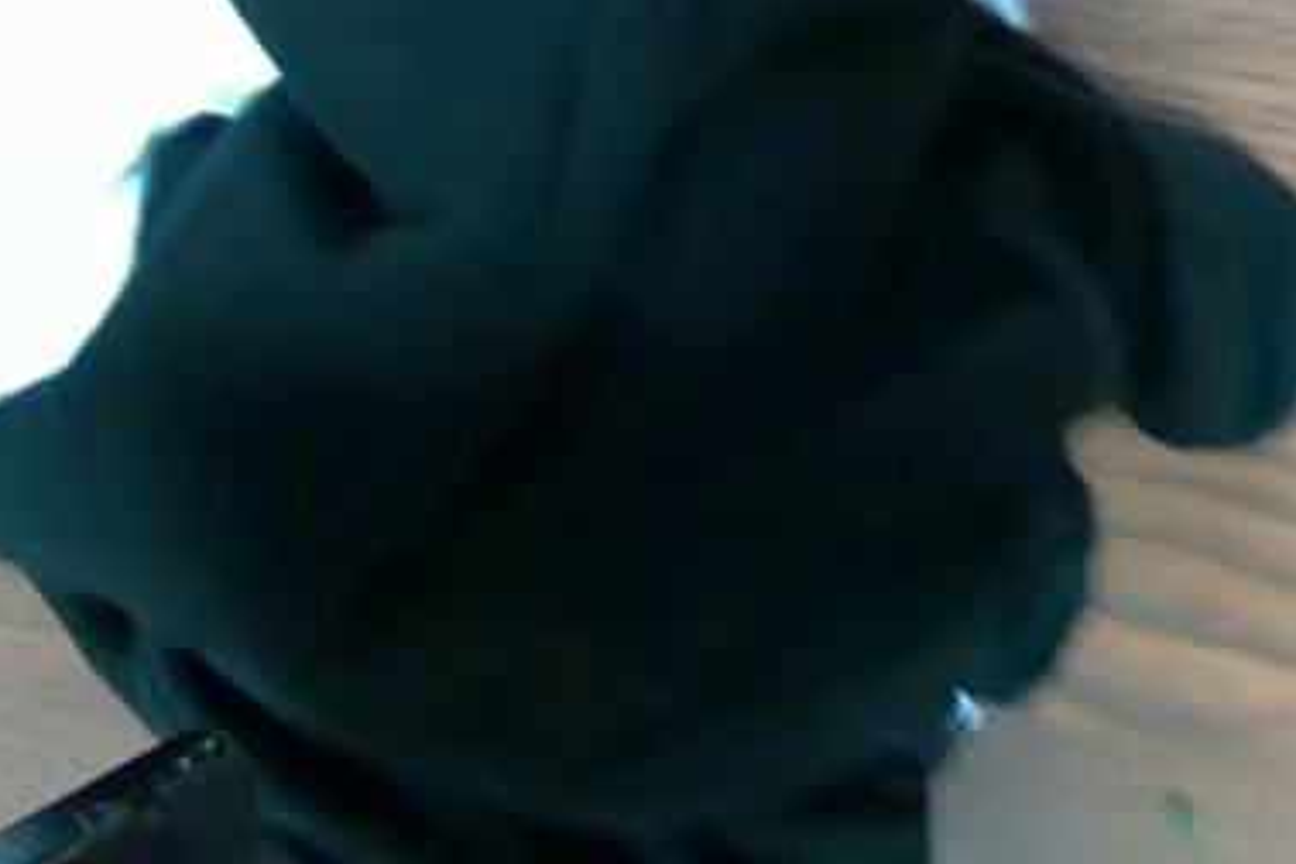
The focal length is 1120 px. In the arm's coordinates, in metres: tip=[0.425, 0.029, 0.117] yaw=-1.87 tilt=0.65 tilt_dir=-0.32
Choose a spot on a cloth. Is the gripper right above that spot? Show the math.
Cloth: pixel (529, 488)
Where the gripper would land: (746, 707)
Offset right in the picture ≈ -0.032 m
Offset up in the picture ≈ 0.031 m
Picture right, in the arm's axes = (cos(yaw), sin(yaw)) = (cos(-1.87), sin(-1.87)) = (-0.295, -0.956)
Picture up, in the arm's axes = (-sin(yaw), cos(yaw)) = (0.956, -0.295)
Move = offset right · picture right + offset up · picture up = -0.032 · (-0.295, -0.956) + 0.031 · (0.956, -0.295) = (0.039, 0.021) m
Target = tip + move = (0.425, 0.029) + (0.039, 0.021) = (0.464, 0.050) m
Distance to move = √(0.039² + 0.021²) = 0.044 m
Lined up (within 0.02 m)? 0.044 ≥ 0.02, so no
